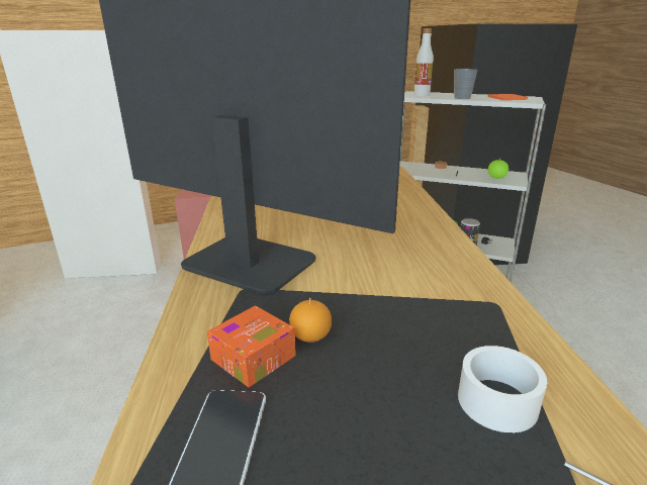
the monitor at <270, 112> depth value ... 71.6 cm
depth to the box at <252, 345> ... 56.8 cm
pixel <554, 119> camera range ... 202.8 cm
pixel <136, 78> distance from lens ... 83.6 cm
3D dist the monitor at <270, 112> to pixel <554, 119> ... 177.6 cm
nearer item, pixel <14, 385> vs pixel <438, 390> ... pixel <438, 390>
